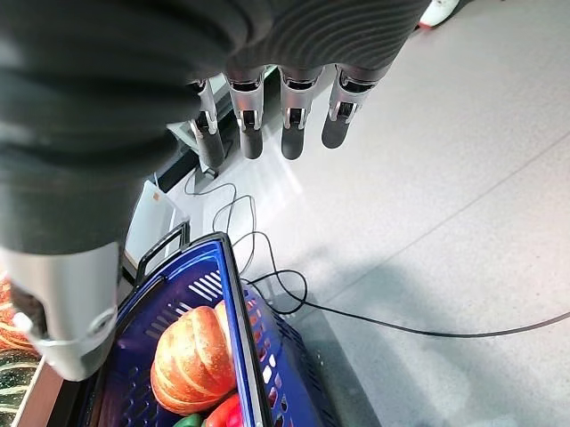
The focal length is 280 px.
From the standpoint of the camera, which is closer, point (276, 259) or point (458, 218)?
point (458, 218)

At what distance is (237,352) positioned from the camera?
0.949ft

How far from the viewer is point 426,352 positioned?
1.776 ft

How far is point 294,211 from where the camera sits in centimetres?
106.7

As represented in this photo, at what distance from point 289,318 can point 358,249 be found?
0.887 feet

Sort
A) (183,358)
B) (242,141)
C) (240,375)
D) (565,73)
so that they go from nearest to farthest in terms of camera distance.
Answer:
(242,141), (240,375), (183,358), (565,73)

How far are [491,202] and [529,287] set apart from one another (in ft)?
0.723

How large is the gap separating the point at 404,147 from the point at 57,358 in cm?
103.0

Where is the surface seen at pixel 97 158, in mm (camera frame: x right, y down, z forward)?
(-32, -13, 52)

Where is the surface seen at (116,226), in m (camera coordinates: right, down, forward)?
(-0.035, -0.001, 0.064)

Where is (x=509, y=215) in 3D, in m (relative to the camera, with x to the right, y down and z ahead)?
(0.513, -0.031, 0.610)

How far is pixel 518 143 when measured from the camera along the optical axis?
2.290ft

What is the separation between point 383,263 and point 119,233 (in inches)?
28.54

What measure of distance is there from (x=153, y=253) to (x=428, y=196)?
2.341 ft

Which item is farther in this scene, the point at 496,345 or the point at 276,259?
the point at 276,259

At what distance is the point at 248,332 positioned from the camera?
30.3 cm

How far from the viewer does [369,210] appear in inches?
33.40

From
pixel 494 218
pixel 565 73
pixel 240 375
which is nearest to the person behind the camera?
pixel 240 375

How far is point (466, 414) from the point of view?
0.459 meters

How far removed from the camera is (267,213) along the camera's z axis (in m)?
1.163

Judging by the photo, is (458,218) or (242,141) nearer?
(242,141)

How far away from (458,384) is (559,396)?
13.2 centimetres

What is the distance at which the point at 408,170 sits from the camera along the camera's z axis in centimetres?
85.6
